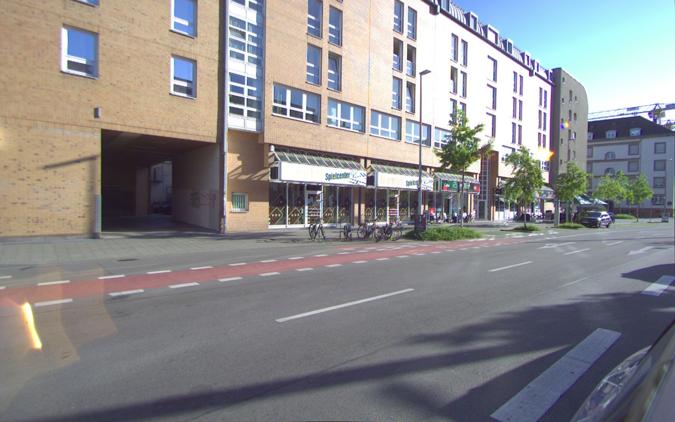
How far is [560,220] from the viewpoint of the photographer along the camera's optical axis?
111 ft

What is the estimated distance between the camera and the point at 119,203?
28.8 m

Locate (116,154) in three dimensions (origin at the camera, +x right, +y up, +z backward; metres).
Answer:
(-14.29, 3.37, -23.09)

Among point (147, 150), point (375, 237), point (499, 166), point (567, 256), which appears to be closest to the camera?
point (567, 256)

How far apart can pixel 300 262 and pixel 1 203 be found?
11.1 m

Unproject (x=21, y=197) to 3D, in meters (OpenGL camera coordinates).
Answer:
(-11.23, 0.32, -12.58)

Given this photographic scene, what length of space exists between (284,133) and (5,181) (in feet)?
38.9

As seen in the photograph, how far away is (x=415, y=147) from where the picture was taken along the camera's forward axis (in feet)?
89.5

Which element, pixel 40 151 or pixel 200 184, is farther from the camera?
pixel 200 184

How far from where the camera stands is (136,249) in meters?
11.8

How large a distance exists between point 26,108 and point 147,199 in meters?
19.0

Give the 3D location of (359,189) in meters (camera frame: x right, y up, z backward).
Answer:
(1.85, 1.22, -24.54)

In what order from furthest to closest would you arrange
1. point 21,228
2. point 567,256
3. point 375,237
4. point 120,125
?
point 375,237 → point 120,125 → point 21,228 → point 567,256

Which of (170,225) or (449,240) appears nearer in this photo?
(449,240)

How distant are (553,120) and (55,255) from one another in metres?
53.5

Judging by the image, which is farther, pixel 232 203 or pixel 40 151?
pixel 232 203

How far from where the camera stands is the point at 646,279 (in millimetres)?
7606

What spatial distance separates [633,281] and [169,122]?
1688 cm

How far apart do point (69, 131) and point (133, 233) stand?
452 cm

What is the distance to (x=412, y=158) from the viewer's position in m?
27.2

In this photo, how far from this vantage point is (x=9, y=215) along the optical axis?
12.4m

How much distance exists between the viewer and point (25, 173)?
12.6m

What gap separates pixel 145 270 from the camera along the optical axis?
8426 mm
